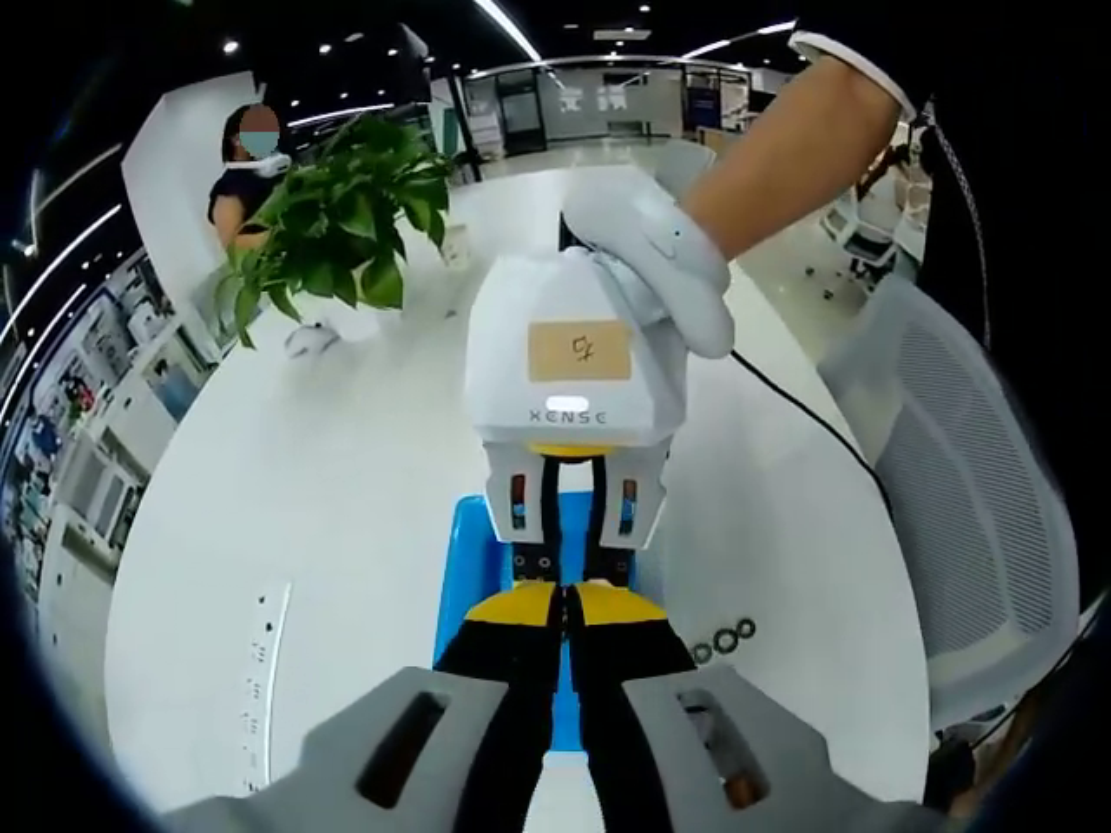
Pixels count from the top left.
Of the two, the tan sticker and the potted plant, the farther is the potted plant.
